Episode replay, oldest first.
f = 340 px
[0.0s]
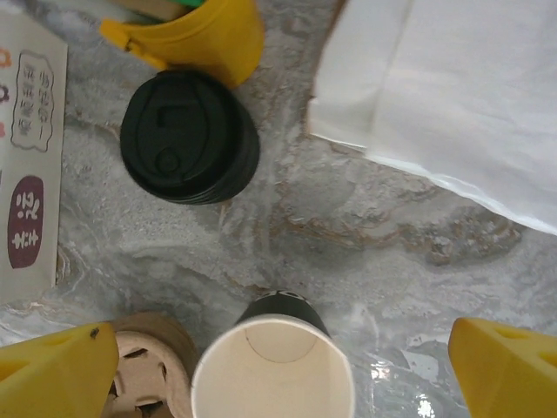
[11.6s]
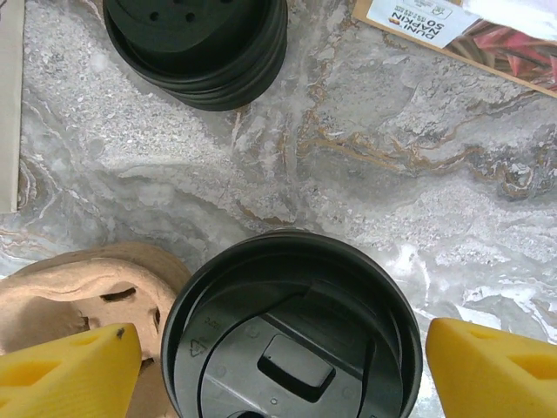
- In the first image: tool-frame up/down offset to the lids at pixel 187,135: 0.023 m up
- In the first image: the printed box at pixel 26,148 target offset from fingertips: 0.191 m to the left / 0.005 m up / 0.180 m forward
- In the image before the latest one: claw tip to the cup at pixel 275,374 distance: 0.201 m
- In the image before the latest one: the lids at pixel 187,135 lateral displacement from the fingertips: 0.058 m to the left
